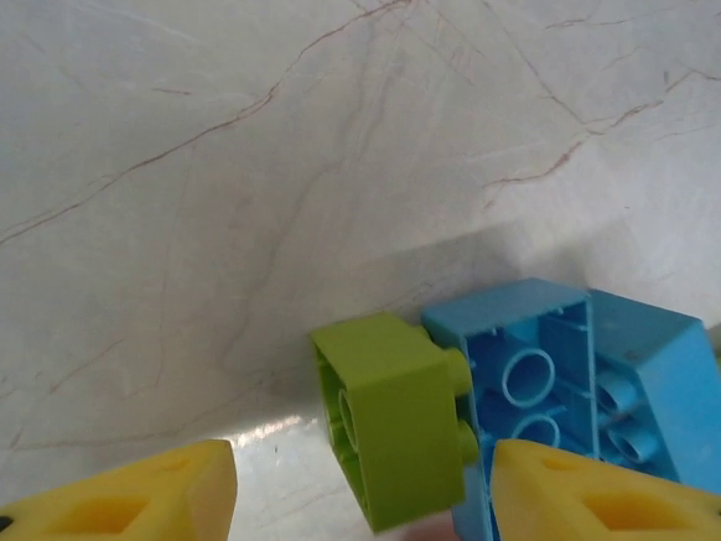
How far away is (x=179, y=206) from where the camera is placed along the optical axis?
0.318ft

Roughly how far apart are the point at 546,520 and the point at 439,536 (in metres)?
0.077

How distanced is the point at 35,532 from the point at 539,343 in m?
0.097

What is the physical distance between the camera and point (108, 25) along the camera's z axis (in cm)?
8.8

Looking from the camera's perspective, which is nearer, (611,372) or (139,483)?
(139,483)

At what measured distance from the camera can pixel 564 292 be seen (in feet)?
0.347

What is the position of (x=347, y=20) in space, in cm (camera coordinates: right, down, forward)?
(-0.3, -5.1, 10.1)

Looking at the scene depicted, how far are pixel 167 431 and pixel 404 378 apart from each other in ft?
0.183

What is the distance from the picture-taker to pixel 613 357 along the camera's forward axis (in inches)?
4.16

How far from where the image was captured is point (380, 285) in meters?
0.113

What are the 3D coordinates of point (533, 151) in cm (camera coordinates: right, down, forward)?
(4.2, -2.9, 11.9)

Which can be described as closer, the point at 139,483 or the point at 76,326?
the point at 139,483

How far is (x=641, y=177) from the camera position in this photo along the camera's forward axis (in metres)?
0.130

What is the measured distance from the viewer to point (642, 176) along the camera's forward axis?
13.0 centimetres

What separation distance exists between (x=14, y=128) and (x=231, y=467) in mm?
72

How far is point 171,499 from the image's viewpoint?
6.6 centimetres

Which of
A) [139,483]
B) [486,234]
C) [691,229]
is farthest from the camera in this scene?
[691,229]

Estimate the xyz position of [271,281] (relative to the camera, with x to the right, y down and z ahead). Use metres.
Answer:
(-0.019, 0.002, 0.105)

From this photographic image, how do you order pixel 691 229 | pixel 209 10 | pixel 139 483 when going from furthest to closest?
pixel 691 229
pixel 209 10
pixel 139 483

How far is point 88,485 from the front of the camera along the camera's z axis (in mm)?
70

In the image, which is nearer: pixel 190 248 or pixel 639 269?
pixel 190 248

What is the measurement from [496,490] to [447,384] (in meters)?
0.021

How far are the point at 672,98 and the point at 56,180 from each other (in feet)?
0.484
